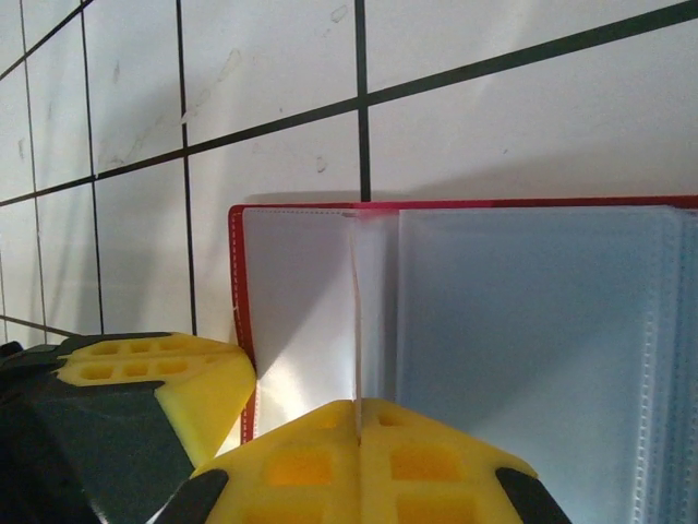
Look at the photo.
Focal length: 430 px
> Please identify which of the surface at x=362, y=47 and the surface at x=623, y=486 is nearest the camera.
the surface at x=623, y=486
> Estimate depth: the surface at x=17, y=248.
0.349 metres
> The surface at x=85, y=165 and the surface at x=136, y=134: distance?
0.065 metres
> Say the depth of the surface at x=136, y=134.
0.221 metres
